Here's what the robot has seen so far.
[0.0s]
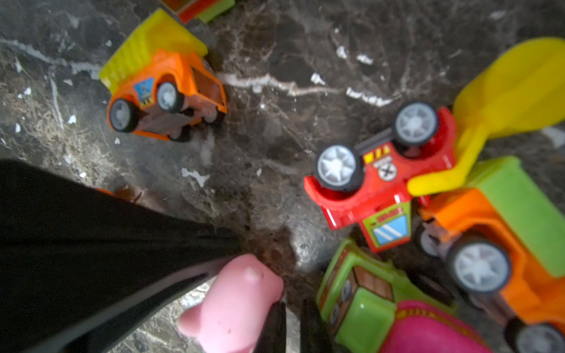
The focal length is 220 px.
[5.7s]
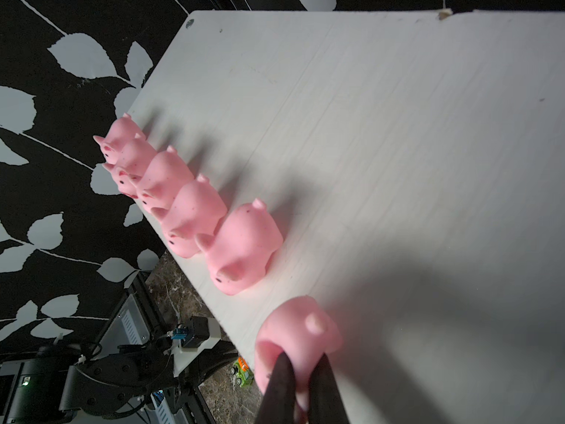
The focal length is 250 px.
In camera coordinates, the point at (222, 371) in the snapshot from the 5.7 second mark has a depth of 53.6 cm.
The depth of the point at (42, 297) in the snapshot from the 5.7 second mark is 68.8 cm.
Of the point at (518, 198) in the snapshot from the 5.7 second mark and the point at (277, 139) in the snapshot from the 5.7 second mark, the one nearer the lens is the point at (518, 198) in the snapshot from the 5.7 second mark.
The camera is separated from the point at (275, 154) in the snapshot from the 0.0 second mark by 10.1 cm.
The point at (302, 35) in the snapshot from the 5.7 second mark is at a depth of 18.7 cm.
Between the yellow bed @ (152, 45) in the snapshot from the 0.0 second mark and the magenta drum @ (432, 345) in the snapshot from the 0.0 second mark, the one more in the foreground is the magenta drum.
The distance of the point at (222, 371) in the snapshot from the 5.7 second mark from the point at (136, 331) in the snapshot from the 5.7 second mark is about 34.7 cm.
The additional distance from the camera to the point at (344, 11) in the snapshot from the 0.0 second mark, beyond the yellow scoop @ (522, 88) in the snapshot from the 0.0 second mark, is 3.8 cm.
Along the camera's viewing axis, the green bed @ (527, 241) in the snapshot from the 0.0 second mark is 5.1 cm out.
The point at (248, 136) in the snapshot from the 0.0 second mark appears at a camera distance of 10.6 cm.
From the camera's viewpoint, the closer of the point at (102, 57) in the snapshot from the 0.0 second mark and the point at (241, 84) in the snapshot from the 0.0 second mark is the point at (241, 84) in the snapshot from the 0.0 second mark.
